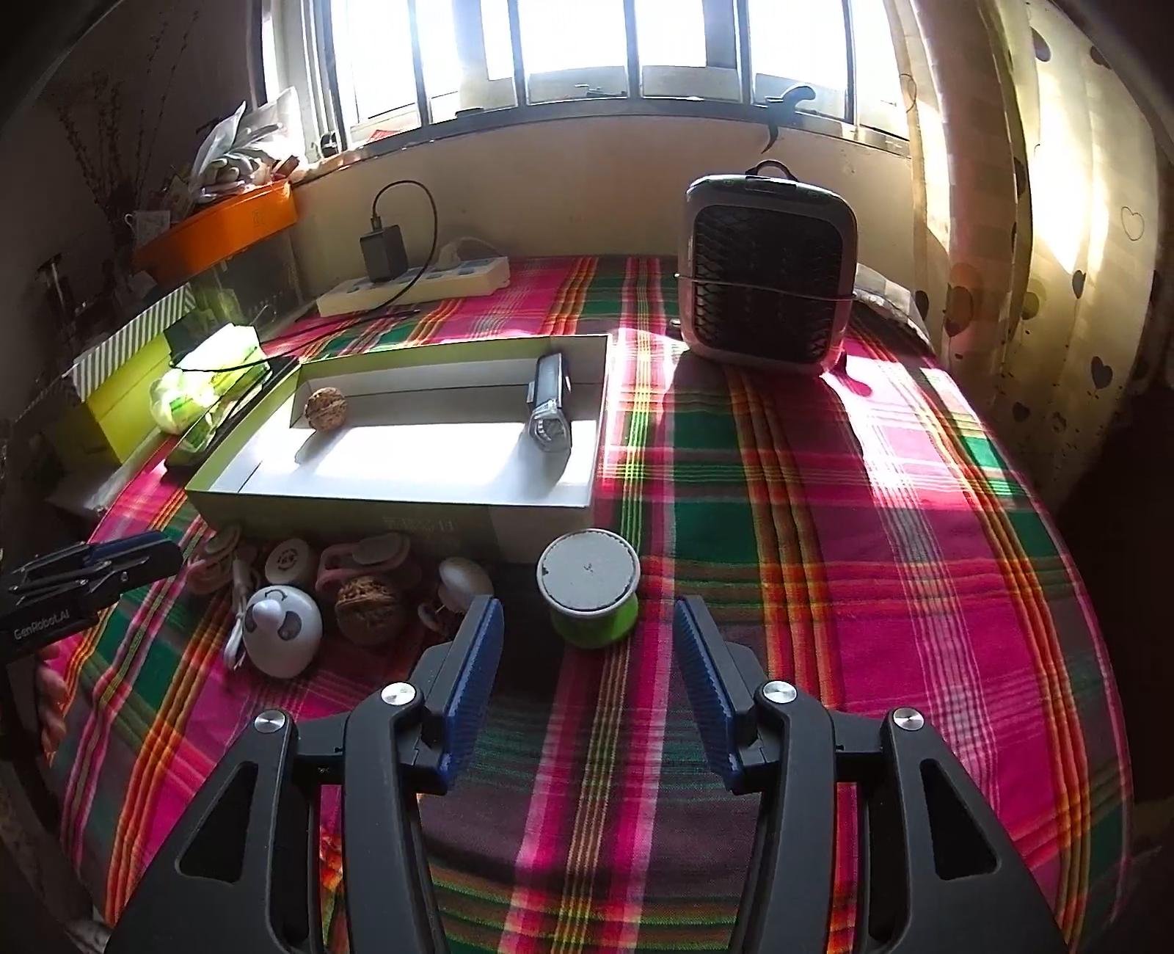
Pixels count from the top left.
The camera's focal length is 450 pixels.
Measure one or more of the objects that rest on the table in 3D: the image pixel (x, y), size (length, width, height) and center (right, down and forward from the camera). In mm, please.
green and white jar: [588, 580]; [33, 30, 32]; [2, 42, 156] mm
white round toy: [282, 628]; [41, 33, 25]; [-128, 64, 149] mm

